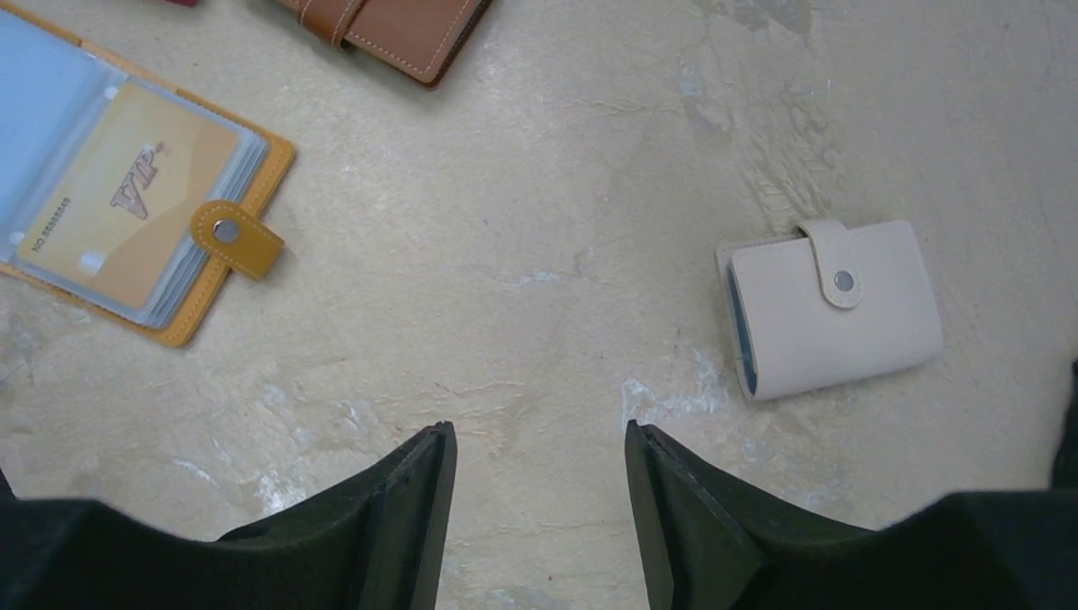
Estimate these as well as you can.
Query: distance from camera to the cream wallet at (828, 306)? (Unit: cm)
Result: 26.4cm, roughly.
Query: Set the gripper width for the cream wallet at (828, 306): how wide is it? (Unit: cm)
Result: About 10.3cm across.
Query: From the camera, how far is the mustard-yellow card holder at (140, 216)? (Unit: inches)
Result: That's 9.0in.
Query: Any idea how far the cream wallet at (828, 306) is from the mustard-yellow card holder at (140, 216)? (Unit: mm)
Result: roughly 310mm
